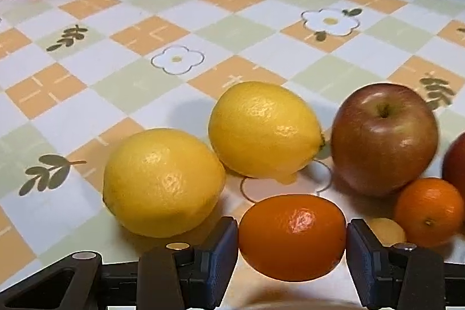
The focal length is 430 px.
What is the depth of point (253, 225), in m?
0.150
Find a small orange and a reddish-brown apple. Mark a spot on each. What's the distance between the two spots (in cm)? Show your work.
Small orange: at (290, 236), depth ~ 14.5 cm
Reddish-brown apple: at (384, 129), depth ~ 21.8 cm
Offset across the image ~ 6.1 cm
Depth offset = 21.8 - 14.5 = 7.3 cm
Distance = sqrt(offset across the image**2 + depth offset**2) = sqrt(6.1**2 + 7.3**2) = 9.5 cm
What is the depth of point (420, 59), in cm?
37.0
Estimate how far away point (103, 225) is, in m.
0.219
